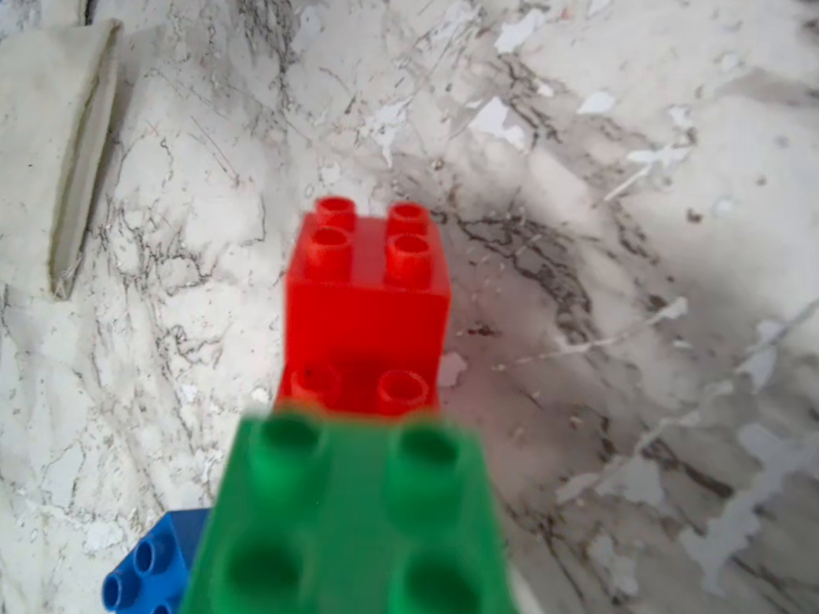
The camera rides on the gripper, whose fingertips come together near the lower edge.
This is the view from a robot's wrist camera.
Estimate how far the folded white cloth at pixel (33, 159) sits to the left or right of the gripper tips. 17.1 cm left
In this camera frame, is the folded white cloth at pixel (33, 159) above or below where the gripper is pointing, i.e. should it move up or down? Up
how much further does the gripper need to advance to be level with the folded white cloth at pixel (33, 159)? 23.0 cm
